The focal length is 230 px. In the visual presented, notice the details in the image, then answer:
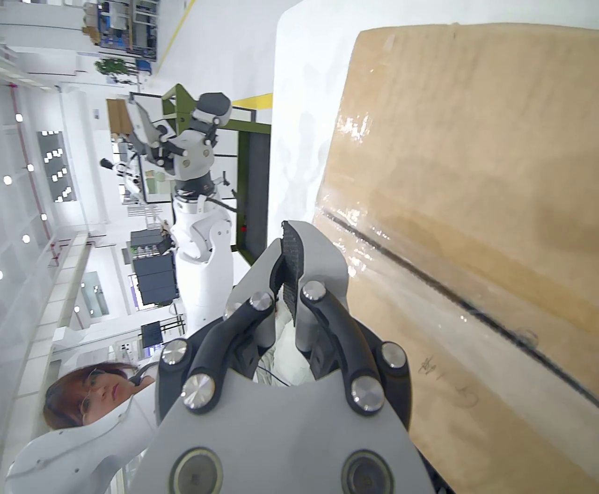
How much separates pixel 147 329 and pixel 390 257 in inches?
230.78

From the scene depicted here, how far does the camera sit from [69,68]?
161.32 inches

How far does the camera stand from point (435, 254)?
0.12 meters

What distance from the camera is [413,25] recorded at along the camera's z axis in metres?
0.10

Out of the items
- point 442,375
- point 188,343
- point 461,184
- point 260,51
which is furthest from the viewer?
point 260,51

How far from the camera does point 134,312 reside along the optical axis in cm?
517.9

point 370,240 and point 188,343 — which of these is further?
point 370,240

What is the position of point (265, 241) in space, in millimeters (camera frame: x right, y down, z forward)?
(-119, 17, 1016)

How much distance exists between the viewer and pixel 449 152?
0.10 m

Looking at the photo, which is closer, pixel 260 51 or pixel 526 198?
pixel 526 198

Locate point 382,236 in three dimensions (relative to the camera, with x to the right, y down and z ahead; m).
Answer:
(0.060, 0.000, 0.146)

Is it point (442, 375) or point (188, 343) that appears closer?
point (188, 343)

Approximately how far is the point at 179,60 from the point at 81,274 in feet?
17.71

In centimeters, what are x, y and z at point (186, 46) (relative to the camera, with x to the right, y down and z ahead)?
(-148.1, -272.3, 300.4)

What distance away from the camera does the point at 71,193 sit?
4998mm

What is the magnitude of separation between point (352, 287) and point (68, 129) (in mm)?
7027

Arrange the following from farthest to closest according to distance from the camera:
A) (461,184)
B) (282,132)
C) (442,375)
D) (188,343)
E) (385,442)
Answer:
(282,132)
(442,375)
(461,184)
(188,343)
(385,442)

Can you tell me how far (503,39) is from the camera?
0.08 m

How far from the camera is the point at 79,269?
17.121 feet

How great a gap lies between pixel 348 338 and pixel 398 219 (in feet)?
0.30

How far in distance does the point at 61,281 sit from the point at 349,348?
291.23 inches

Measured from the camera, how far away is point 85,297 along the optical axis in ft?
16.79

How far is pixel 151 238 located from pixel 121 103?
4.40m
